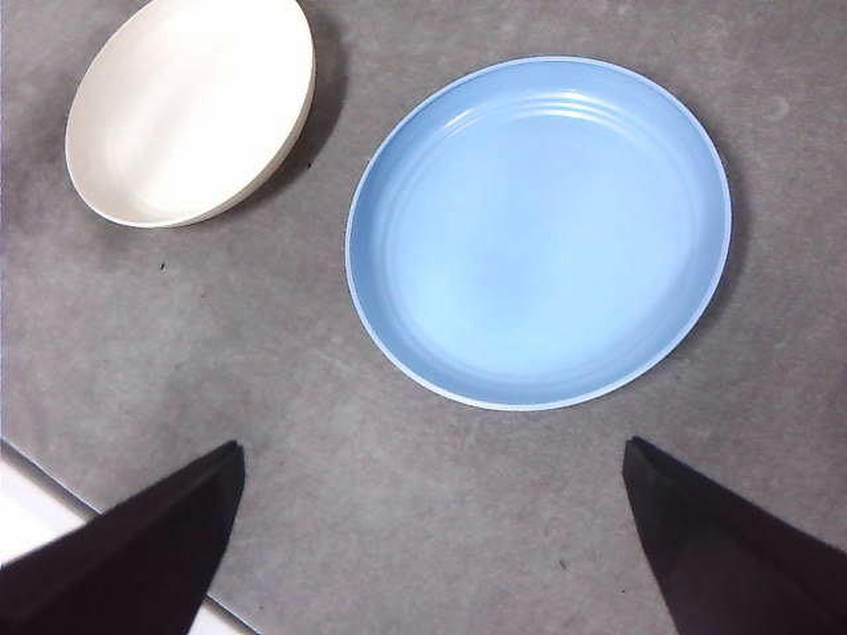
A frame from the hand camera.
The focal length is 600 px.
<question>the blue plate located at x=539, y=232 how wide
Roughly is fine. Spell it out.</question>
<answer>twenty centimetres</answer>
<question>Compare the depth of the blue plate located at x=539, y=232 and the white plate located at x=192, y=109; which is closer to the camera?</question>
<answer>the blue plate</answer>
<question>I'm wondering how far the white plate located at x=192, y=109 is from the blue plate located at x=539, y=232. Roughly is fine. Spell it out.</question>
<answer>twenty-seven centimetres</answer>
